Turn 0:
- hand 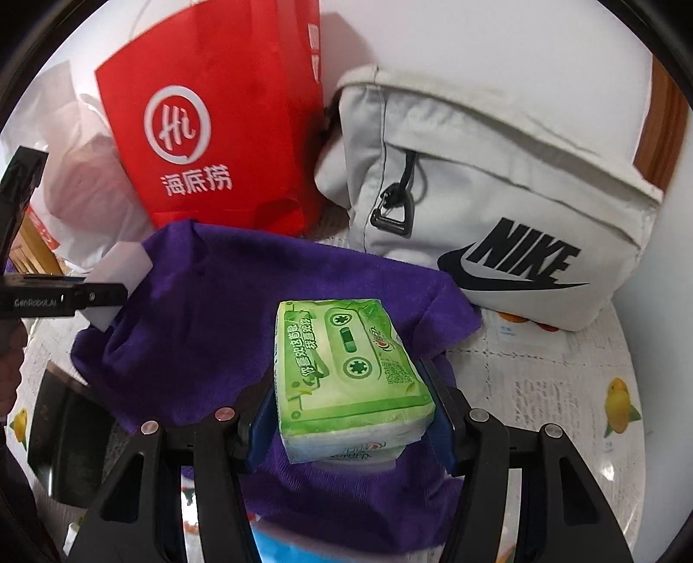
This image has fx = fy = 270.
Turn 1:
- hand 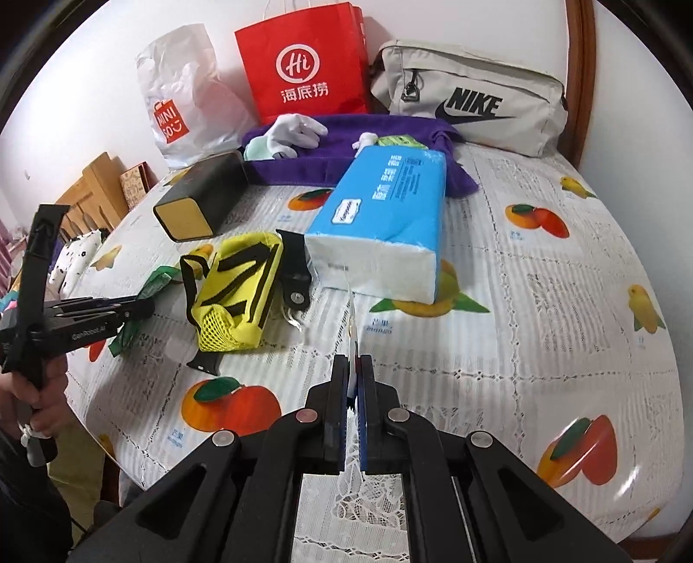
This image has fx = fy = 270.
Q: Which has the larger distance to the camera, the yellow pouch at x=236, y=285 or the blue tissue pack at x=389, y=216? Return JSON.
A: {"estimate": "yellow pouch"}
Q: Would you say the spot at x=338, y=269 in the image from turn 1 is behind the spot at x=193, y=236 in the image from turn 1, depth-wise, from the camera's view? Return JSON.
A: {"estimate": false}
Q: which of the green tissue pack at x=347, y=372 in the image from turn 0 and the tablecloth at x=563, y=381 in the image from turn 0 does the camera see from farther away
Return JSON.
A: {"estimate": "tablecloth"}
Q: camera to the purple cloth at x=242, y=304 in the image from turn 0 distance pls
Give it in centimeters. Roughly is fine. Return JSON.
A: {"estimate_cm": 23}
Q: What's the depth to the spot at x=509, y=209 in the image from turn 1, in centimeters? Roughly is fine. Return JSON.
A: {"estimate_cm": 25}
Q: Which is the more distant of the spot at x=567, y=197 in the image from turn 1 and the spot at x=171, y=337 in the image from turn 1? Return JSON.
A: {"estimate": "spot at x=567, y=197 in the image from turn 1"}
